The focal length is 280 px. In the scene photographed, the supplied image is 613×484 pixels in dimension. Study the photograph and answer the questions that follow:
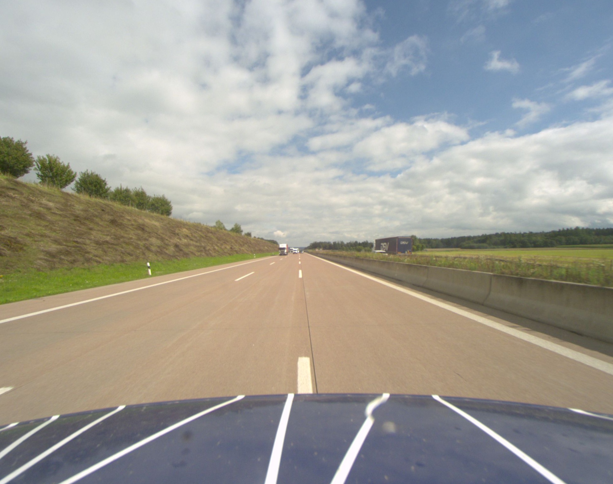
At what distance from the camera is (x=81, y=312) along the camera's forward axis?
812 cm

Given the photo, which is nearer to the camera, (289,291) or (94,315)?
(94,315)

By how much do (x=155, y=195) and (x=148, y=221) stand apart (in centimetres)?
2141

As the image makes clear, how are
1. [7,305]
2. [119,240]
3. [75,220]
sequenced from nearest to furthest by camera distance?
[7,305] → [75,220] → [119,240]

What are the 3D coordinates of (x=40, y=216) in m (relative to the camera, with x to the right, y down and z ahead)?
(-21.87, -2.09, 22.03)

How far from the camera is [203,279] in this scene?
55.0 ft

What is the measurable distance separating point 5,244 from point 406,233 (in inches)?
1775

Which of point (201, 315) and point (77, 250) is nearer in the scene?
point (201, 315)

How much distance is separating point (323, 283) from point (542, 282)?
8.88m

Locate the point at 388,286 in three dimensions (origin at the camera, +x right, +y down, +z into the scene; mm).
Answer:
(3470, 1919, 12207)

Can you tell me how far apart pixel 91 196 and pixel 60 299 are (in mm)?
39373

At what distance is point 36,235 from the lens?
19.0 m

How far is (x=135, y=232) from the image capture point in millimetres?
33781

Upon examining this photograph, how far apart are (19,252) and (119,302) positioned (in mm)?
12251

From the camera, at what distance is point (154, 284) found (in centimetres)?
1516

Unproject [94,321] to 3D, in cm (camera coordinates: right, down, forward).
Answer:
(-546, 205, 686)

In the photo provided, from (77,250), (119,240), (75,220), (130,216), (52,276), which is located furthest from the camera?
(130,216)

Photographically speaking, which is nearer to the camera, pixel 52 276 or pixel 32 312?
pixel 32 312

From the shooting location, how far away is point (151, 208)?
61.6m

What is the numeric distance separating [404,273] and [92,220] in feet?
103

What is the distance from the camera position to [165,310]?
26.3ft

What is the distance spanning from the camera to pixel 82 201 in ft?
106

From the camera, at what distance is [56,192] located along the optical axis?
3020cm
